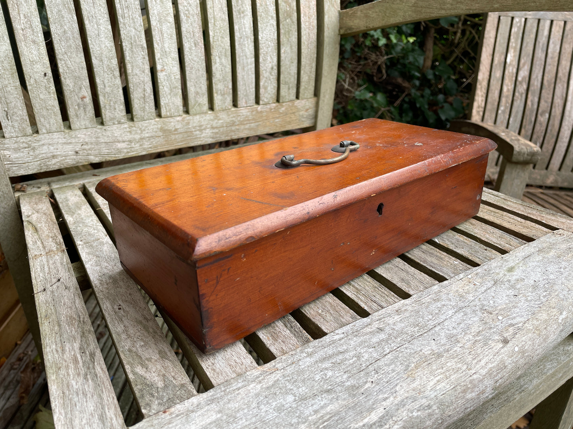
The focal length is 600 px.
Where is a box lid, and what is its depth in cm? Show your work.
Pixel: (279, 193)
Edge pixels: (124, 213), (491, 142)
Size in pixels = √((491 − 124)² + (213 − 142)²) = 374 px
Actual size ≈ 46.1 cm
Depth = focal length × actual size ÷ size in pixels = 600 × 46.1 ÷ 374 = 74.0 cm
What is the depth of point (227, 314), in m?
0.661
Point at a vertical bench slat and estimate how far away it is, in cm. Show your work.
Pixel: (125, 312)
Edge pixels: (64, 187), (170, 405)
Size in pixels = √((170 − 64)² + (405 − 187)²) = 242 px
Actual size ≈ 28.8 cm
Depth = focal length × actual size ÷ size in pixels = 600 × 28.8 ÷ 242 = 71.4 cm
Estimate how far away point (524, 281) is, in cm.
77.1
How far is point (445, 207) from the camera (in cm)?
88.8
